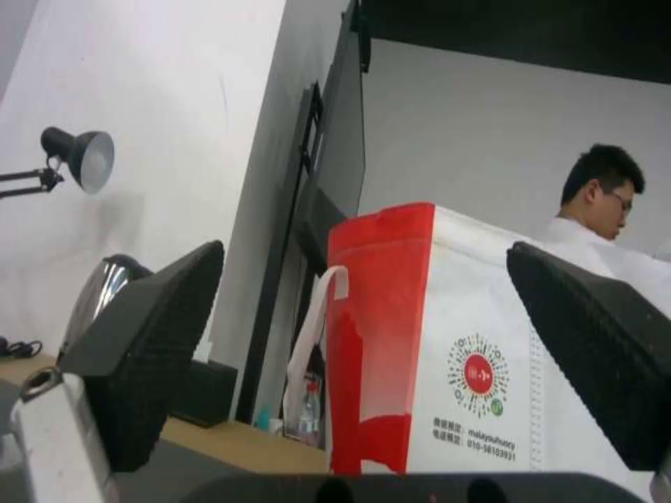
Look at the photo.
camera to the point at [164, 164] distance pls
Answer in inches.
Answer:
~38.0 in.
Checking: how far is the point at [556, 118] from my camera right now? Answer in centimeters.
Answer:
~287.9 cm.
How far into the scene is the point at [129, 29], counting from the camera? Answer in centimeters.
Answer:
~102.5 cm.
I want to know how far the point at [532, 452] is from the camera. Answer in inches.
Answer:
~10.2 in.
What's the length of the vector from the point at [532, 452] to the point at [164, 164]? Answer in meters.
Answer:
~1.016 m.
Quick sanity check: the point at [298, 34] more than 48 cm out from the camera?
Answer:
Yes.
